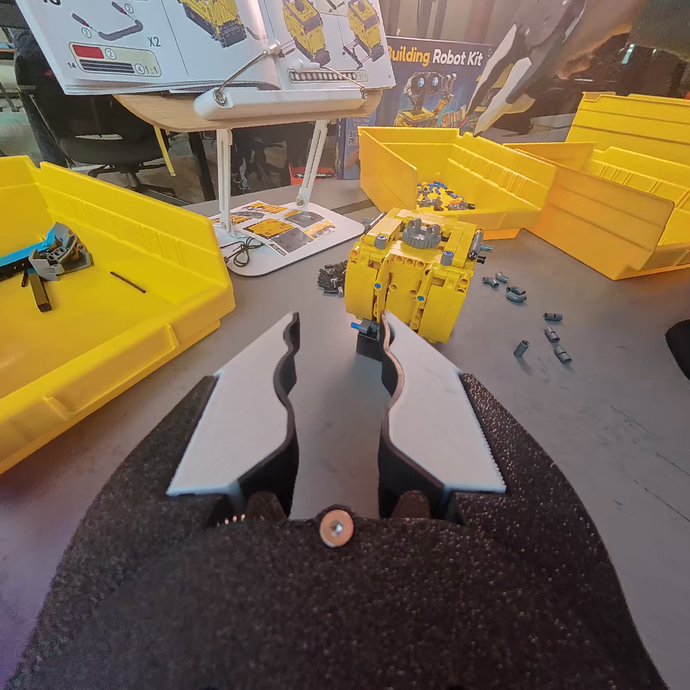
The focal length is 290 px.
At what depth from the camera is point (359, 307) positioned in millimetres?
242

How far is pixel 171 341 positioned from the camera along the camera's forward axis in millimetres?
219

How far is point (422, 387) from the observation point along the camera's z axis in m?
0.089

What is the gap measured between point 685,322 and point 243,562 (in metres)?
0.459

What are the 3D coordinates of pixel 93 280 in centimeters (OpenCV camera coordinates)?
(-28.0, -7.2, 32.3)

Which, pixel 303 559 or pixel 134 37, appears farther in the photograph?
pixel 134 37

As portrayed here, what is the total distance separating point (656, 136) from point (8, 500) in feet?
3.206

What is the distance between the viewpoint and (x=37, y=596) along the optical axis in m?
0.143

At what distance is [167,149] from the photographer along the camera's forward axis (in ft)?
5.587

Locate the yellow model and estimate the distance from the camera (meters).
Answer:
(406, 276), 0.217 meters

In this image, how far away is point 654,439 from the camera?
0.727ft

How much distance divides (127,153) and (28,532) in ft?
7.328

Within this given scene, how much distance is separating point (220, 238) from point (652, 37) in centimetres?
55.7

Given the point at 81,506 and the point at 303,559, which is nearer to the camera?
the point at 303,559

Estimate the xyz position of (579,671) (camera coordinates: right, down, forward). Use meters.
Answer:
(0.031, 0.043, 0.038)

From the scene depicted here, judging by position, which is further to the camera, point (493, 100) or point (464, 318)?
point (493, 100)

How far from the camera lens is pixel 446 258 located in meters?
0.197

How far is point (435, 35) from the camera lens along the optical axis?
21.96 inches
